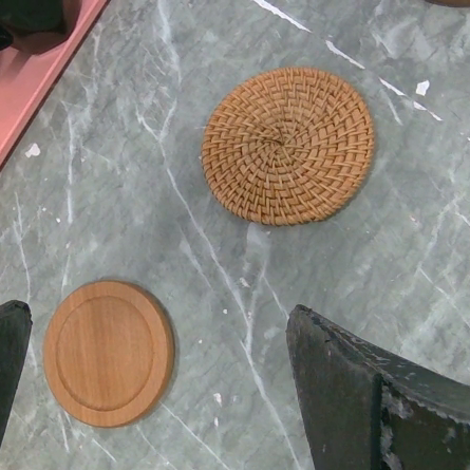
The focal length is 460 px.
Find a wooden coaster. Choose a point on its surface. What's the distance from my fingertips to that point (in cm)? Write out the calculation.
Where the fingertips would meet: at (155, 310), depth ≈ 14.9 cm
Wooden coaster: at (108, 337), depth ≈ 28.4 cm
Ahead = object depth - fingertip depth = 28.4 - 14.9 = 13.5 cm
Right of the fingertips ≈ -3.5 cm
Down from the fingertips ≈ 3.3 cm
Total distance = √(ahead² + right² + down²) = √(13.5² + (-3.5)² + 3.3²) = 14.3 cm
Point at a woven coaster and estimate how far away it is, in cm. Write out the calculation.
Position in the image: (288, 136)
Edge pixels: (203, 146), (373, 146)
Size in pixels = 373 - 203 = 170 px
Real size ≈ 9.8 cm
Depth = focal length × real size / size in pixels = 460 × 9.8 / 170 = 26.5 cm
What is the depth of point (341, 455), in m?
0.10
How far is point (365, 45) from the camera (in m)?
0.26
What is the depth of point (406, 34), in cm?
25.6
